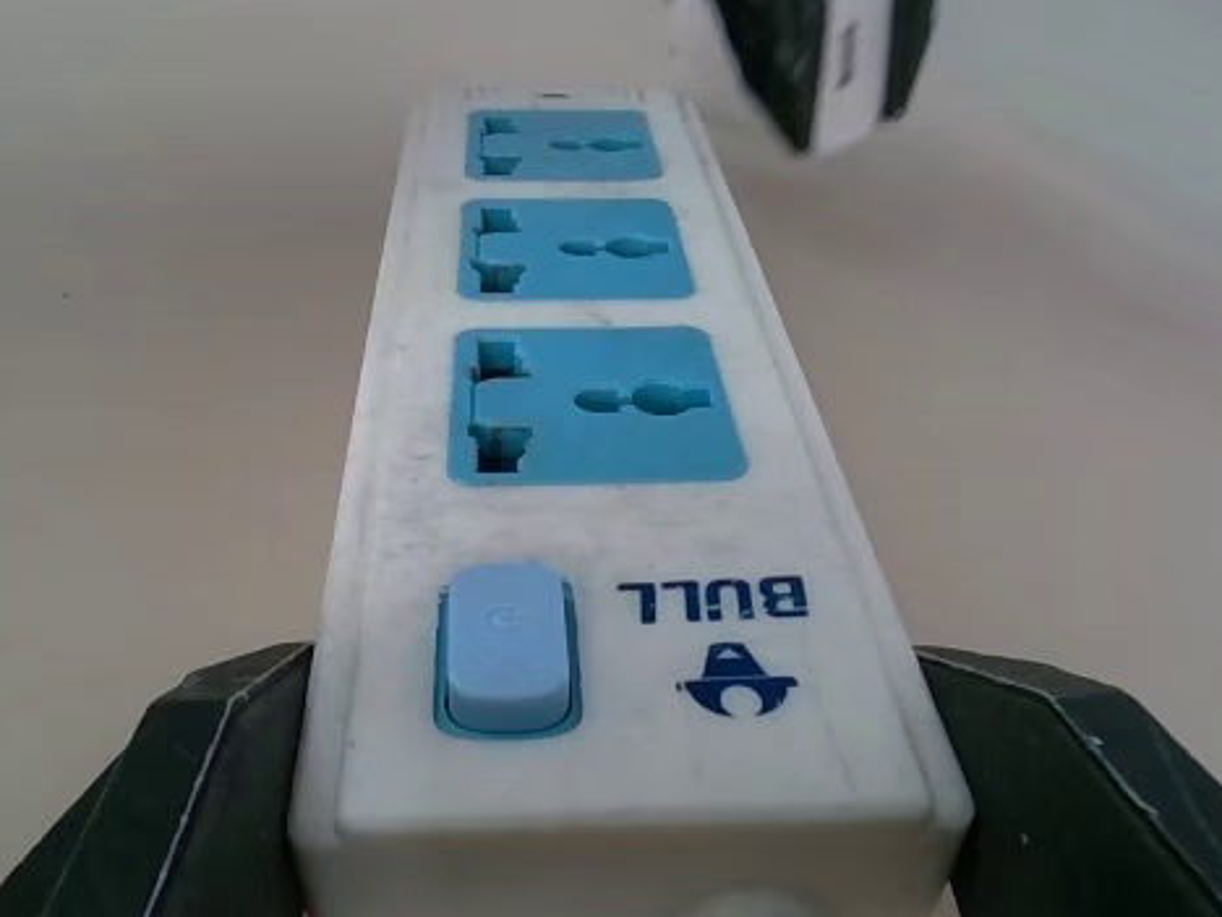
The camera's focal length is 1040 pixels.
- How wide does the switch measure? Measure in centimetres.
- around 1.0 cm
